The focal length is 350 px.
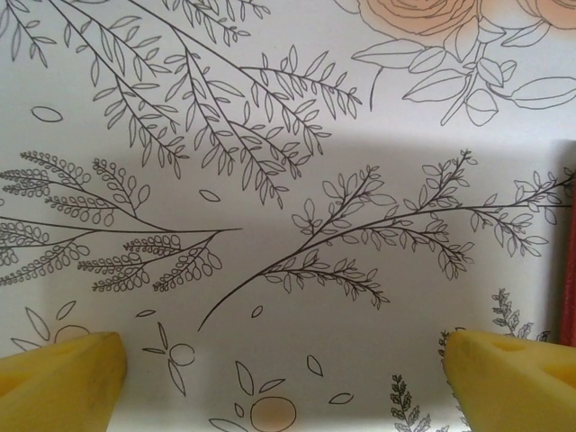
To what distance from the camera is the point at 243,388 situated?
0.097 m

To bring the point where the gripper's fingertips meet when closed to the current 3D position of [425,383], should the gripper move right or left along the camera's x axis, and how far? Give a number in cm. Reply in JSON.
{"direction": "right", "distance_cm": 3.6}

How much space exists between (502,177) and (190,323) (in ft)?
0.311

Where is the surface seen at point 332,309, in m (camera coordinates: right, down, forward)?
(0.011, 0.025, 0.097)

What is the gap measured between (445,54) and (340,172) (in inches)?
1.69

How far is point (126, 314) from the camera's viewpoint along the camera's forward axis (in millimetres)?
95

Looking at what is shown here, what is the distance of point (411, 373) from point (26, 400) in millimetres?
89

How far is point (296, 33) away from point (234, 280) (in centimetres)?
6.8

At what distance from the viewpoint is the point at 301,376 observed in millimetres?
97

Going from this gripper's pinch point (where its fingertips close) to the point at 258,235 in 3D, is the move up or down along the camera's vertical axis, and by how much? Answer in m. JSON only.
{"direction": "up", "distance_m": 0.029}

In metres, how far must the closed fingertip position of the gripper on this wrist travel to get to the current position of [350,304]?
0.018

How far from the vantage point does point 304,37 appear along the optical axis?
3.64 inches

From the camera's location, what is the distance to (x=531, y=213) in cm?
9.7

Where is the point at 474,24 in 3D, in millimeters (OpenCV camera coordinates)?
(50, -52, 94)

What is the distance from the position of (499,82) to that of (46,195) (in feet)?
0.414

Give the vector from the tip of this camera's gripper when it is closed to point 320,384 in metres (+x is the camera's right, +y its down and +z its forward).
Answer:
(0.007, 0.013, 0.004)

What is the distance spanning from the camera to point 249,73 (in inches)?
3.64

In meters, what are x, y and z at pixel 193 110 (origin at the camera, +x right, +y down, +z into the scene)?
(-0.026, -0.028, 0.092)

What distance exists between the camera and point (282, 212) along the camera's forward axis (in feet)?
0.311

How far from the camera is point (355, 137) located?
3.71 inches

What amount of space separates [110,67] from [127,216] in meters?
0.039

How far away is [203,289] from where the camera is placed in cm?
9.5
